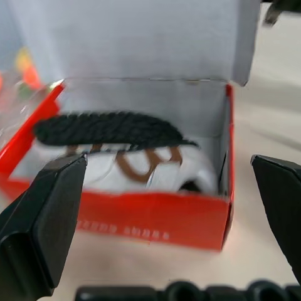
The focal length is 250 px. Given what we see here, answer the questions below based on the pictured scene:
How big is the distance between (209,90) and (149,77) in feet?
0.21

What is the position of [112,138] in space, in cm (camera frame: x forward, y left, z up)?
(24.1, 3.7, 1.2)

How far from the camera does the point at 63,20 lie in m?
0.24

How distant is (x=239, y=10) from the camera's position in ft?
0.67

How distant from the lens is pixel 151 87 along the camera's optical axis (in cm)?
27.2

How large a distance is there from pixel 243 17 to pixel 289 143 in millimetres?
151

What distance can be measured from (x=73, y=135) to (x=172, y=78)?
11.7 centimetres

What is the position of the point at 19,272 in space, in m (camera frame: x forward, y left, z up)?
(0.060, 0.032, -0.030)

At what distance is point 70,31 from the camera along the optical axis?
24.8cm

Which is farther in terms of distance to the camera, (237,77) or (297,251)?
(237,77)

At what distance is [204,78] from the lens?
0.25m

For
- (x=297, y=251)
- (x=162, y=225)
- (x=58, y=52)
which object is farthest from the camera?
(x=58, y=52)

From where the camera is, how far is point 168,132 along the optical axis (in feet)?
0.89

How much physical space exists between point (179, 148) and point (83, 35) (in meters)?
0.15

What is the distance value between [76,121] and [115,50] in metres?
0.08

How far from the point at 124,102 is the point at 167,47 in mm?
84

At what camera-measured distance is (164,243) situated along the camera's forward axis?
21.9 centimetres

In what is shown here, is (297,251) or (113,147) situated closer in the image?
(297,251)

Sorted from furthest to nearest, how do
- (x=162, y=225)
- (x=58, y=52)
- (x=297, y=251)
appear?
(x=58, y=52), (x=162, y=225), (x=297, y=251)

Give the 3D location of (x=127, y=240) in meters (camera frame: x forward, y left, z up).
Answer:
(0.224, 0.021, -0.081)

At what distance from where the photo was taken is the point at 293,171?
0.08m

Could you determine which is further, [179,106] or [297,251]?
[179,106]

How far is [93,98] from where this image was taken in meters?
0.30
